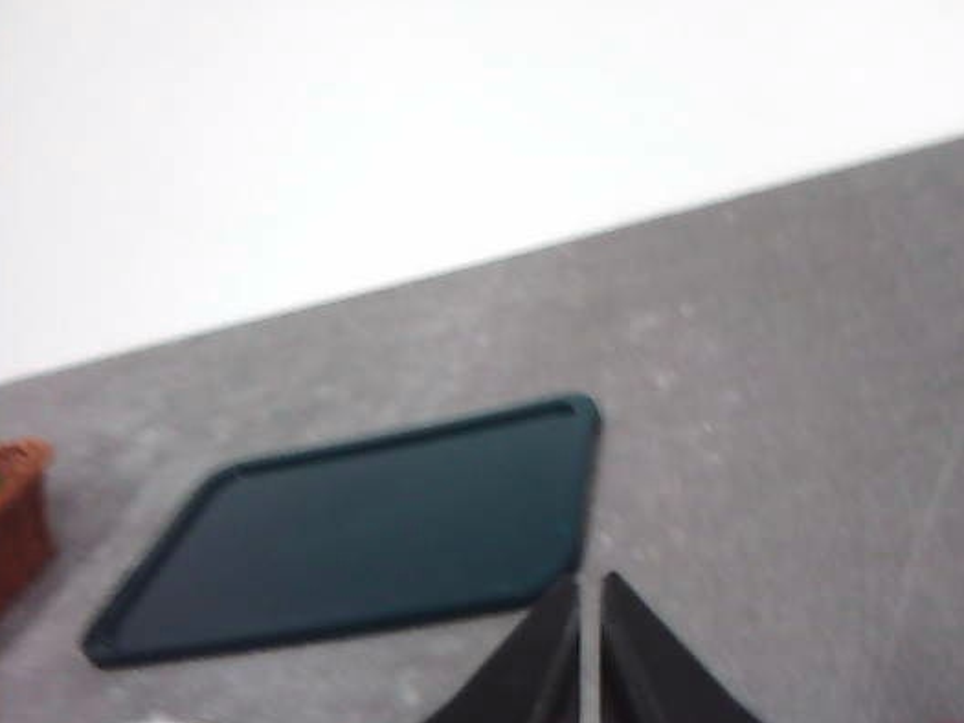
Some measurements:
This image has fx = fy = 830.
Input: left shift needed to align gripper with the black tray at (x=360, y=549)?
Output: yes
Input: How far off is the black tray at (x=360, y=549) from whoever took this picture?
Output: 16.9in
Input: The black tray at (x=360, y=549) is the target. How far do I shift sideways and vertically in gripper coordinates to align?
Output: left: 4.6in / down: 6.1in
